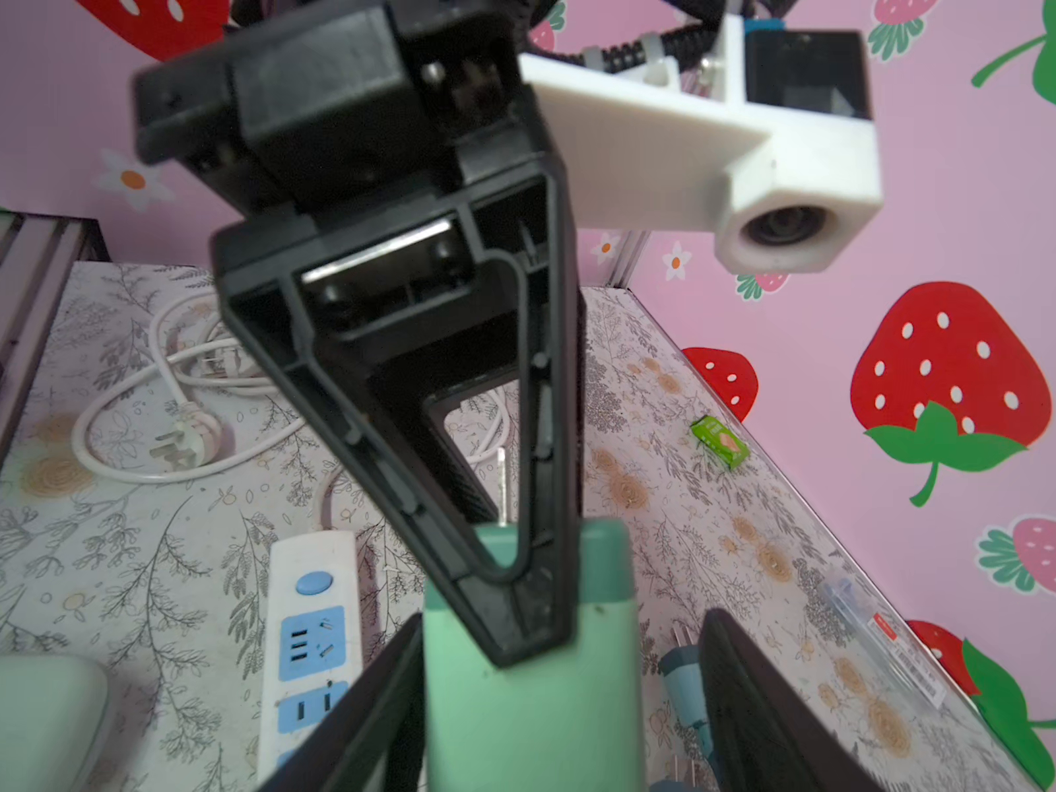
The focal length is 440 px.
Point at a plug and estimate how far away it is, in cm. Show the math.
Position in the image: (195, 433)
Endpoints: (172, 428), (212, 458)
Size in the image = sqrt((212 - 172)^2 + (458 - 428)^2) = 50 px
Actual size ≈ 3.5 cm
Distance from the camera = focal length * actual size / size in the image = 440 * 3.5 / 50 = 30.8 cm
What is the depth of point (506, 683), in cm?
7.8
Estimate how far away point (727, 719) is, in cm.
8.1
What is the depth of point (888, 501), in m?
0.520
